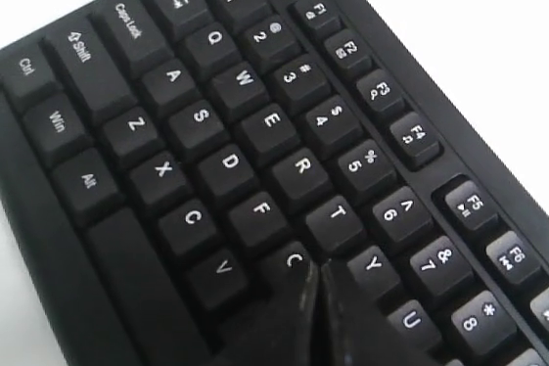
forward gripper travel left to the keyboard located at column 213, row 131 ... 2.1 in
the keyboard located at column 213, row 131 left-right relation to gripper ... Left
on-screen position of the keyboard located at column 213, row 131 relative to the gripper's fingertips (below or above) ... Above
